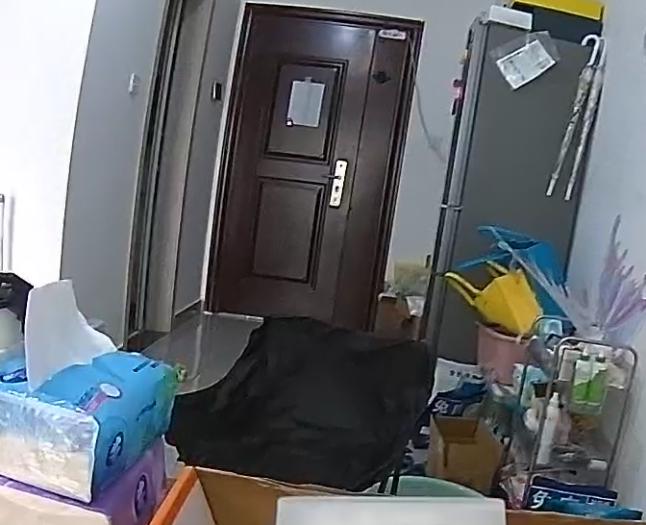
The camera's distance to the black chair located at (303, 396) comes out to 1.71 metres.
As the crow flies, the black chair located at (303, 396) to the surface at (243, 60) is 3.43 metres.
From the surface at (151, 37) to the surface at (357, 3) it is 1.73 metres.
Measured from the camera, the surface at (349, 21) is 4.56 metres away.
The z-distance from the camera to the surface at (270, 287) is 4.78 metres.
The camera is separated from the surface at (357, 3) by 4.51 metres.
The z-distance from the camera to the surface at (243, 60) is 4.65 metres.
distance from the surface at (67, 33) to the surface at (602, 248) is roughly 2.12 metres
